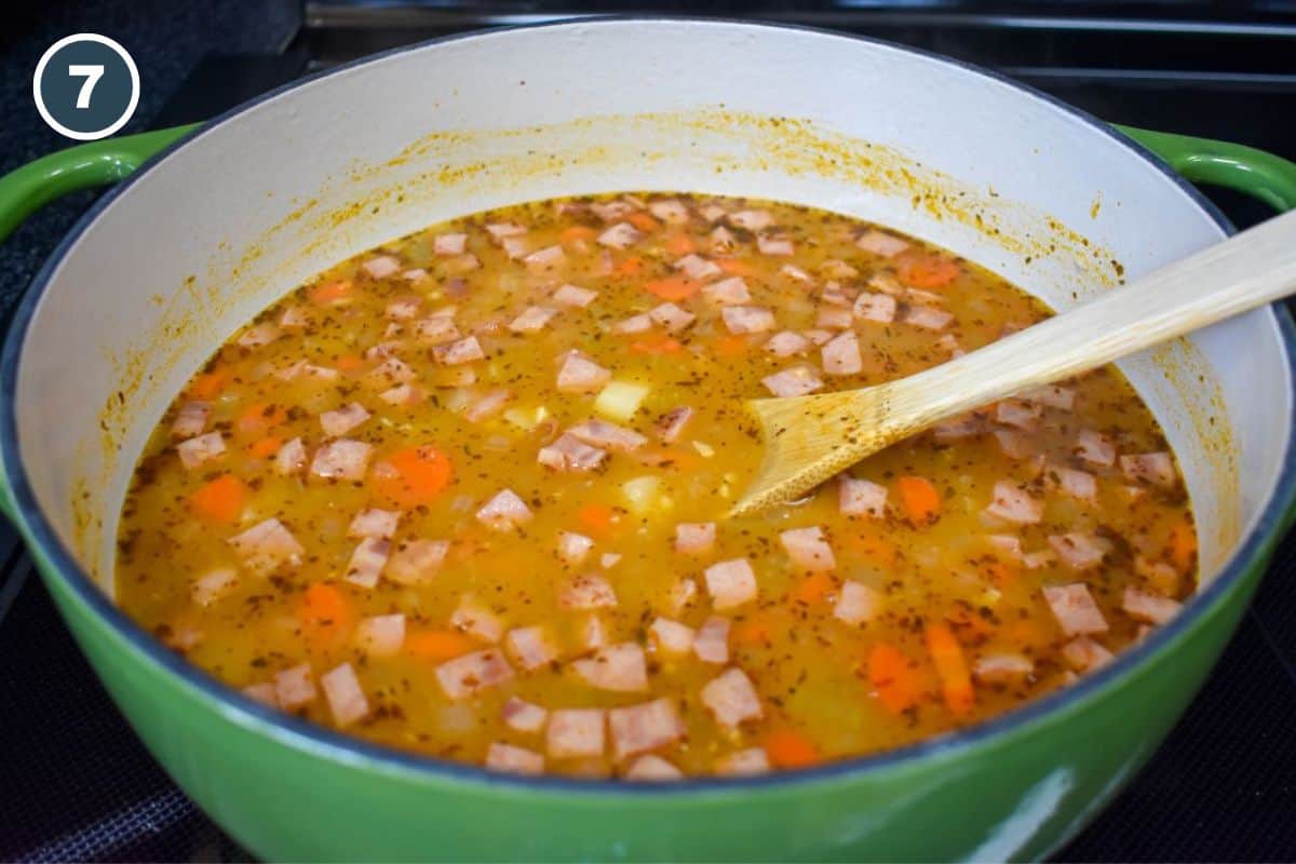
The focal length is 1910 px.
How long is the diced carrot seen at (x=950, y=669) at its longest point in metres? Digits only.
0.022
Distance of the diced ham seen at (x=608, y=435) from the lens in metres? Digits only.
0.493
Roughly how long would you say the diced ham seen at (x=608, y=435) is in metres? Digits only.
0.020
